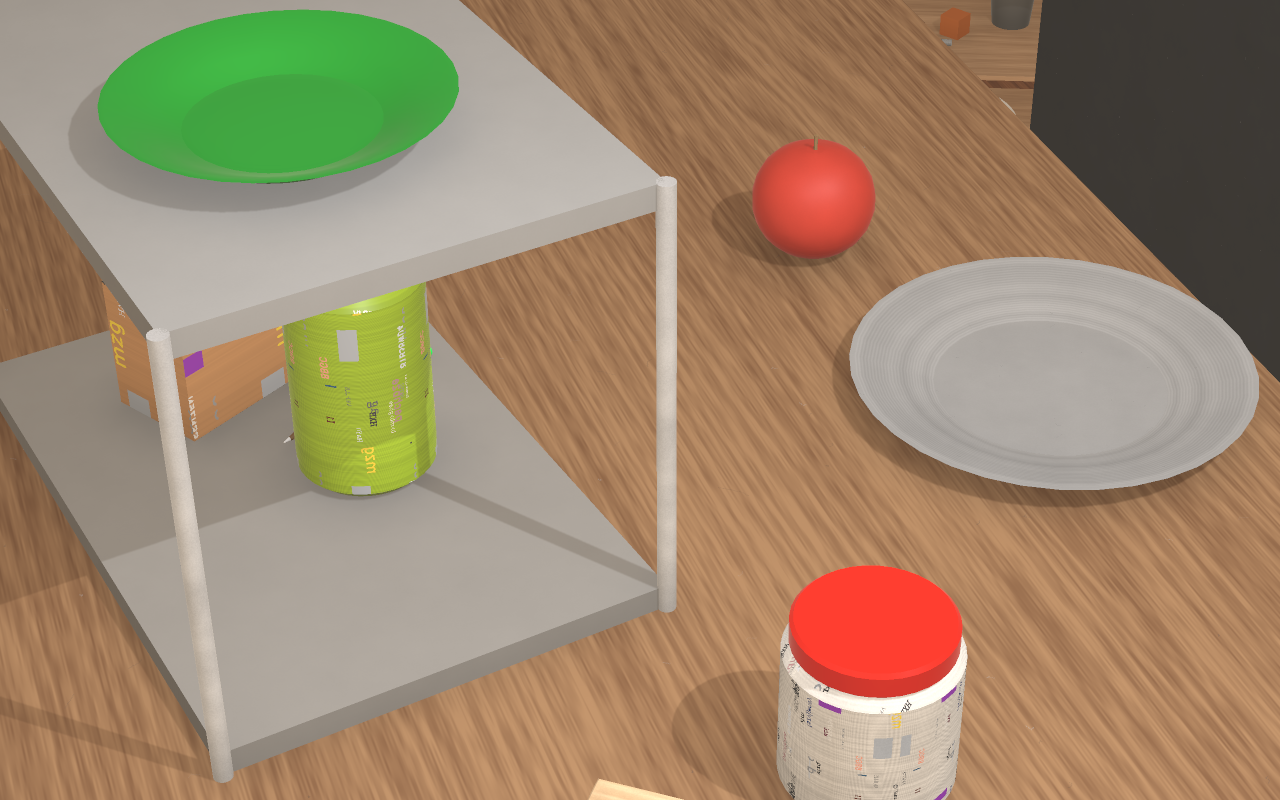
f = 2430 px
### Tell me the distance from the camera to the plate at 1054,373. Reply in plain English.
The camera is 1.47 m from the plate at 1054,373.

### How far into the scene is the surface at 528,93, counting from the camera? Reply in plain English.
I'd say 1.22 m.

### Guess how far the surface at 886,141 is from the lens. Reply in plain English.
1.71 m.

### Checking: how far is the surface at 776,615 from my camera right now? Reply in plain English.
Roughly 1.30 m from the viewpoint.

